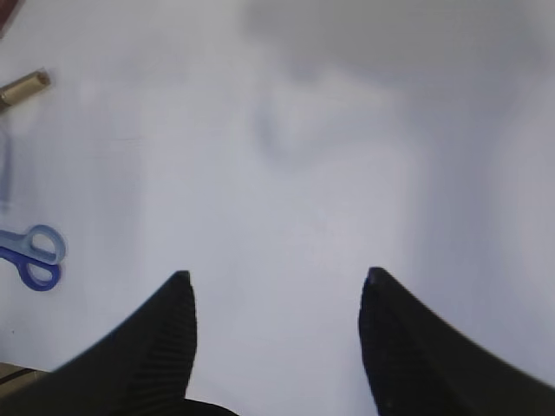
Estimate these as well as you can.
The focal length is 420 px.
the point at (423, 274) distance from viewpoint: 29 centimeters
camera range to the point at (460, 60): 26 centimeters
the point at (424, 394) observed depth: 8 centimeters
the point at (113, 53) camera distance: 30 centimeters
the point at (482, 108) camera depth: 26 centimeters
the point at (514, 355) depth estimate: 29 centimeters
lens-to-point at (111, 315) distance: 35 centimeters
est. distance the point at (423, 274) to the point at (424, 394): 23 centimeters
